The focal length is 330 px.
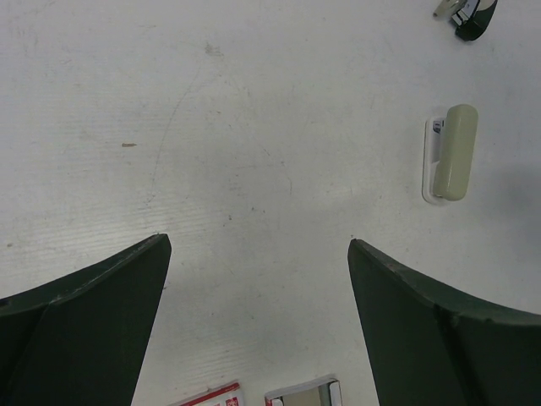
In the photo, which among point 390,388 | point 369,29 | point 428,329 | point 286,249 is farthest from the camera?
point 369,29

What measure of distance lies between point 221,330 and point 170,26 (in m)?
0.296

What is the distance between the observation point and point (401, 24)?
0.410 metres

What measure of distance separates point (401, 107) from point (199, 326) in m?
0.325

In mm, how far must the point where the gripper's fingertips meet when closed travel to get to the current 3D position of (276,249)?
174

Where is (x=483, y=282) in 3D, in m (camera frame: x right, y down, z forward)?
(0.248, 0.088, 0.381)

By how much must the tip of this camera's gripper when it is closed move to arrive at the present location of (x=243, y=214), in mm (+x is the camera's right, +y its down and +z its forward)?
(-20, -10, 168)

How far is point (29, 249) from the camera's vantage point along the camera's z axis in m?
0.265

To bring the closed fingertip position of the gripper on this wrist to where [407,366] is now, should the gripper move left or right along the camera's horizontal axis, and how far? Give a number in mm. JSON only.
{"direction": "right", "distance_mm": 40}

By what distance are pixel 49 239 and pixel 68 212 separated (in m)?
0.026

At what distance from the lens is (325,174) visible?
348 millimetres

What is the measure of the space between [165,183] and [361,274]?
22.4 centimetres

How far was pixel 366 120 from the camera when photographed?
14.67 inches

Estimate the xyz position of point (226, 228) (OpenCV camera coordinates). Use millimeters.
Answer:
(-39, 21, 311)

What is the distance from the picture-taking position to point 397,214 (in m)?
0.364

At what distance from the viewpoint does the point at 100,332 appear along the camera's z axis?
91mm

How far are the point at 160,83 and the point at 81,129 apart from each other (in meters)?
0.083

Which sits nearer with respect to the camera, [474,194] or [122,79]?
[122,79]

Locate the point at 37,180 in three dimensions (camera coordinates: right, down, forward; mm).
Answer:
(-193, -22, 275)

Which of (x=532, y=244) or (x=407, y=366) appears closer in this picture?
(x=407, y=366)

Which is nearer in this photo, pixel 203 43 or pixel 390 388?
pixel 390 388

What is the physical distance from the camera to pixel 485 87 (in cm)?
43.2

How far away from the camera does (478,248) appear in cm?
38.7

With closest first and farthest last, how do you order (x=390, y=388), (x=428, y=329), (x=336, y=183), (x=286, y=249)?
1. (x=428, y=329)
2. (x=390, y=388)
3. (x=286, y=249)
4. (x=336, y=183)

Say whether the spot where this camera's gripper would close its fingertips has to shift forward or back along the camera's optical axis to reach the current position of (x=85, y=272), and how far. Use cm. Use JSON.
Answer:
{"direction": "back", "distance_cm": 5.1}

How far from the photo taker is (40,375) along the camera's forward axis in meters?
0.069

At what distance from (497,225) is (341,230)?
0.692 feet
